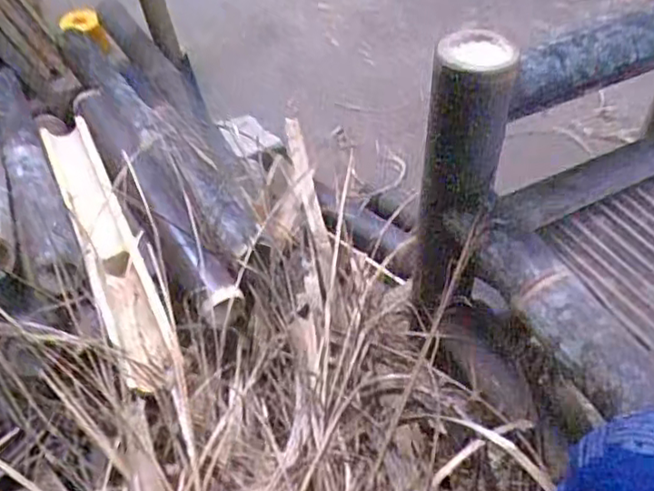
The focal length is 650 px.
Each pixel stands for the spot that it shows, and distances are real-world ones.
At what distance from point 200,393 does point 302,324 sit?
0.167m

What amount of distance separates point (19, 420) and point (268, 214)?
0.413 m

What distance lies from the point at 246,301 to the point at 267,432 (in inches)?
6.64

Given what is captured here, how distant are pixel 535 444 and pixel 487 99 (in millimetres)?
383

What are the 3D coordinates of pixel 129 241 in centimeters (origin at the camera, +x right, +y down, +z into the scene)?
(-26.0, -0.5, 85.2)

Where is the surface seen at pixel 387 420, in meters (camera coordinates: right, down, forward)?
(0.074, 0.214, 0.794)

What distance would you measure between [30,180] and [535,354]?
2.172 feet

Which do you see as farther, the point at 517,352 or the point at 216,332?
the point at 216,332

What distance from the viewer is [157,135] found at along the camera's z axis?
0.950 metres

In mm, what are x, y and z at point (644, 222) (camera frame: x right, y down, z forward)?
(336, -25, 685)

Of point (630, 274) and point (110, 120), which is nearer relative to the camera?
point (630, 274)

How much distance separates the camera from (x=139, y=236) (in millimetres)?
820

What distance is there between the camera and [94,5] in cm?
125.7

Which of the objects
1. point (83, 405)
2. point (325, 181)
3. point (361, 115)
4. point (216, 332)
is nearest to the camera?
point (83, 405)

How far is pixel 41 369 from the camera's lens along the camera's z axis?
732 mm

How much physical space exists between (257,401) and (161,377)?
0.401 ft

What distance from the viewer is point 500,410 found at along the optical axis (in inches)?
30.39

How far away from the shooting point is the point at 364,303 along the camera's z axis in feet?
2.842

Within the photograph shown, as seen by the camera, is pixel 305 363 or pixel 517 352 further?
pixel 305 363

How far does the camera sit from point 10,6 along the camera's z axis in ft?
3.946

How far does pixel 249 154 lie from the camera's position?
1.008 metres

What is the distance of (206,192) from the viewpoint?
90.2cm

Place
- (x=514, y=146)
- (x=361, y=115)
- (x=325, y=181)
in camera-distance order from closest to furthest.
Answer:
(x=325, y=181) < (x=514, y=146) < (x=361, y=115)
